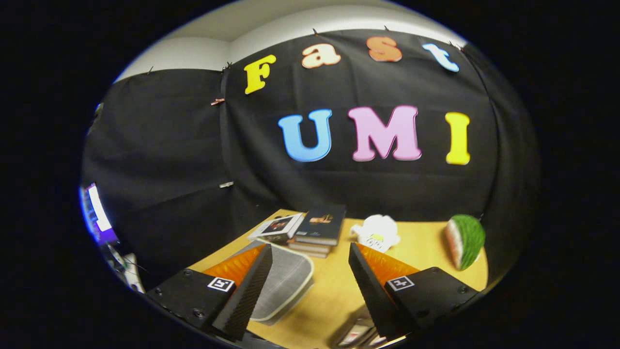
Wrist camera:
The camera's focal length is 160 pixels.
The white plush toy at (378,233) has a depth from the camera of 51.0 cm.
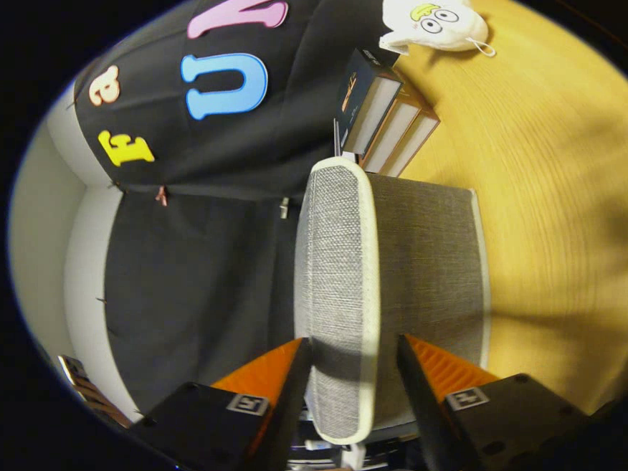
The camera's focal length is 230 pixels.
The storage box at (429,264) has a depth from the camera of 17.2 cm.
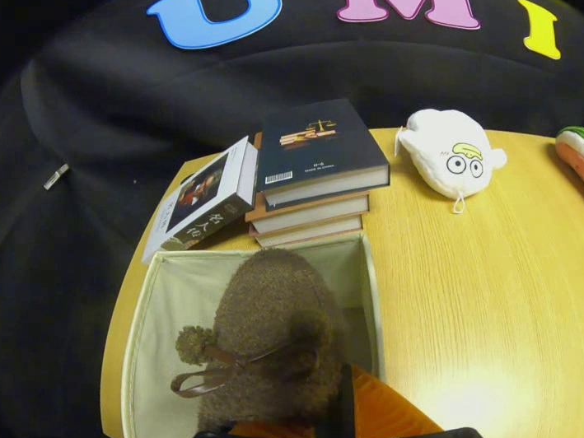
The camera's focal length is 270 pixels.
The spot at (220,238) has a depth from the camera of 48.0 cm.
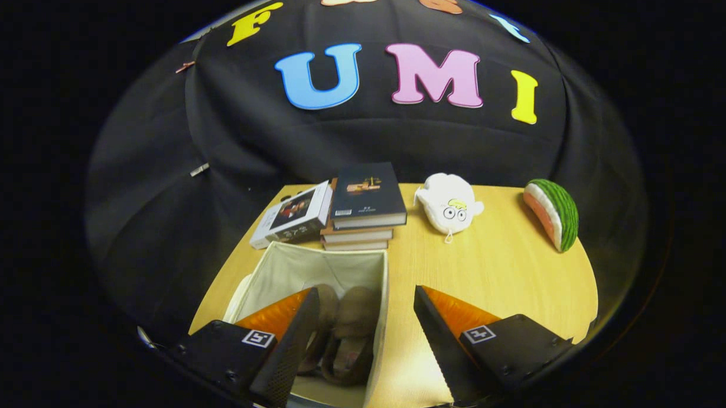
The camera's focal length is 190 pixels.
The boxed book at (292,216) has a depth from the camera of 49.3 cm.
